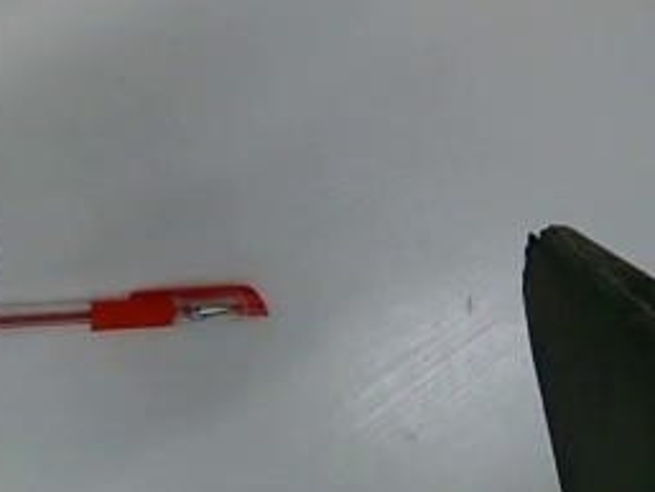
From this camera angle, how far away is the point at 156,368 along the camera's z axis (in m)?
0.368

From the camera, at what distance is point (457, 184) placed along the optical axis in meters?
0.415

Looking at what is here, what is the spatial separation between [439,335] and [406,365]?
1.9 cm

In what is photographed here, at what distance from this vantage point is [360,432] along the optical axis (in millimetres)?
403

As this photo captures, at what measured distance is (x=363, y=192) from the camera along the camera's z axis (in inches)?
15.67

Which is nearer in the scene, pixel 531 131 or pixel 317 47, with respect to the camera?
pixel 317 47

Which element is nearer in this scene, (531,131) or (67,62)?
(67,62)

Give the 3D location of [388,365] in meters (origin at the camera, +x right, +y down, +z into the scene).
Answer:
(0.024, 0.046, 0.406)

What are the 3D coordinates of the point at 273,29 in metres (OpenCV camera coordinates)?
(-0.021, -0.084, 0.380)

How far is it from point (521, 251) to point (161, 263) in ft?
0.507

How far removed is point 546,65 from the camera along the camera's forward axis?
16.92 inches

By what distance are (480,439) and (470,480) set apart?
1.7 centimetres

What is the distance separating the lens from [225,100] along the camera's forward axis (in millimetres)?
373

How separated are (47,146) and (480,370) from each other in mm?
198

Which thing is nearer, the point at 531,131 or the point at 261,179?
the point at 261,179

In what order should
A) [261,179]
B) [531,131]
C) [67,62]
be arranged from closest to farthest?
[67,62]
[261,179]
[531,131]

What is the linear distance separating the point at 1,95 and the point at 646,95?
0.280m

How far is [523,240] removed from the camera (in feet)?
1.407

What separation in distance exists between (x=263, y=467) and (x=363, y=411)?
4.5cm

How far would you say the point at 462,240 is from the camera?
41.7cm

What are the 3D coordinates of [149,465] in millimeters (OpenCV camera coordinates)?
(-65, 78, 369)

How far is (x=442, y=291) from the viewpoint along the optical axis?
1.360 ft

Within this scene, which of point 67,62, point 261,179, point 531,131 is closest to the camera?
point 67,62
